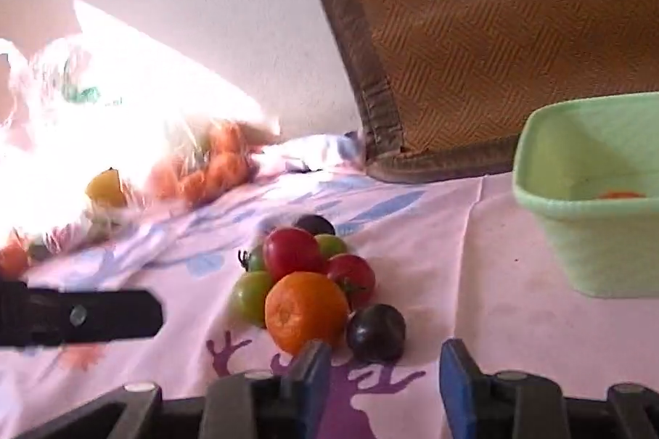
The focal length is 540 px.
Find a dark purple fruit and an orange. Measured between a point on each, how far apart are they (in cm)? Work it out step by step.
Dark purple fruit: pixel (377, 330), depth ~ 21.9 cm
Orange: pixel (308, 308), depth ~ 22.6 cm
Gap across the image ~ 3.0 cm
Depth gap = 22.6 - 21.9 = 0.7 cm
Total distance = sqrt(gap across the image**2 + depth gap**2) = sqrt(3.0**2 + 0.7**2) = 3.1 cm
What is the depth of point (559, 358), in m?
0.200
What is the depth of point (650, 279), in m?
0.208
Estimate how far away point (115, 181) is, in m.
0.495
